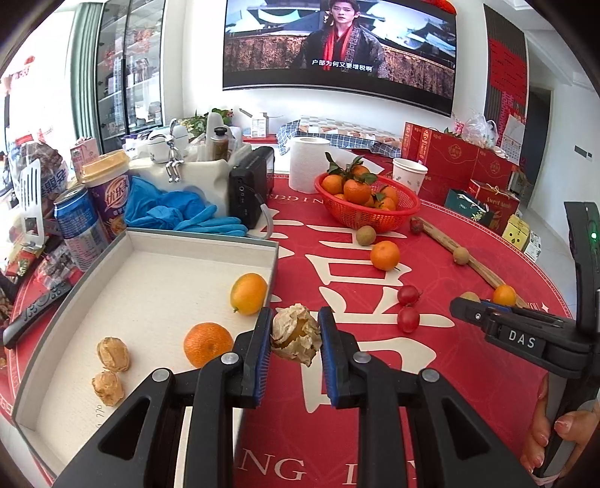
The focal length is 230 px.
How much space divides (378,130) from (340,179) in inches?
61.97

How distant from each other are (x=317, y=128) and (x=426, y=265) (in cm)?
138.8

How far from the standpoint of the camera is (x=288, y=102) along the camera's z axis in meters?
1.536

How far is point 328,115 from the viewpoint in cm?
157.0

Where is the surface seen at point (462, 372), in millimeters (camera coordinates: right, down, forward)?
(157, 108, 151)

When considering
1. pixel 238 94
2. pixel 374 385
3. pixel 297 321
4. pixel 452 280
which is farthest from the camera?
pixel 238 94

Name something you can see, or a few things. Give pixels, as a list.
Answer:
- glass cabinet [128, 68]
- wall-mounted screen [339, 49]

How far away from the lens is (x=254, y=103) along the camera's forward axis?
5.110 feet

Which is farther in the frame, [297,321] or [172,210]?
[172,210]

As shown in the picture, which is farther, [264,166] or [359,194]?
[264,166]

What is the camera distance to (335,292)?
23.3 centimetres

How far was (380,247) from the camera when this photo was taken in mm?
253

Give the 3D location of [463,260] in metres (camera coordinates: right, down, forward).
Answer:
(0.241, 0.005, 0.264)

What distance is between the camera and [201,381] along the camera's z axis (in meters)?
0.062

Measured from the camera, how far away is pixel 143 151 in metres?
0.302

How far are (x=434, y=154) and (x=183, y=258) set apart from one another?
4.782ft

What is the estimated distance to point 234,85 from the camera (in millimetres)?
1399

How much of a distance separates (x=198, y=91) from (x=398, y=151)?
5.591 feet
